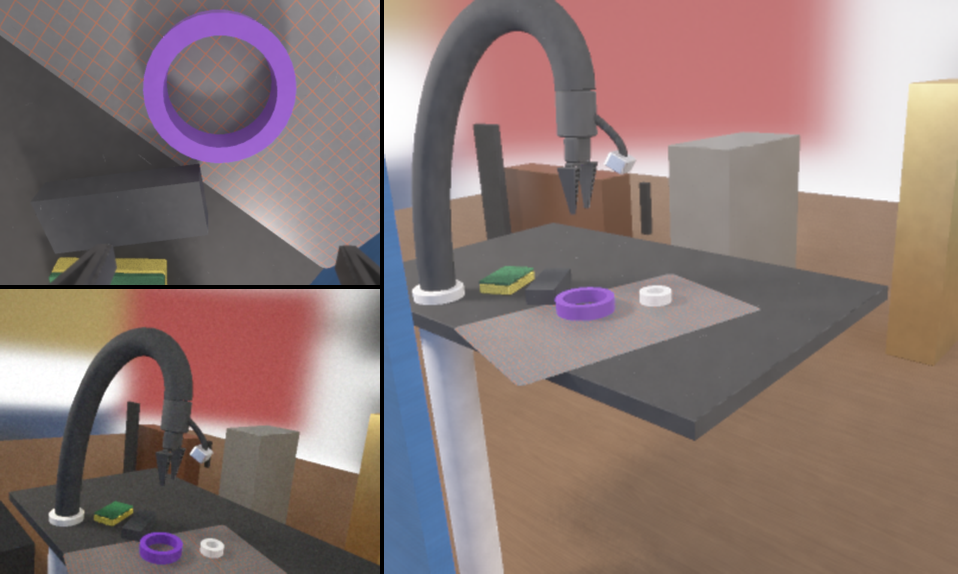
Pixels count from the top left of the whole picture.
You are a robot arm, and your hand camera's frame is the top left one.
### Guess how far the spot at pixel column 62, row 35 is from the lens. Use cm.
23.8 centimetres

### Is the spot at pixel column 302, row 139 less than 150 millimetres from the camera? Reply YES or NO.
NO

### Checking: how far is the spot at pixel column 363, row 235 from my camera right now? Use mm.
298 millimetres

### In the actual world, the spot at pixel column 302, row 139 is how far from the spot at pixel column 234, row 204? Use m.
0.081 metres

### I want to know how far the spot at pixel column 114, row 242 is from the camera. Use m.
0.276 metres

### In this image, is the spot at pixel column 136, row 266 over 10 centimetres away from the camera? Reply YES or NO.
YES

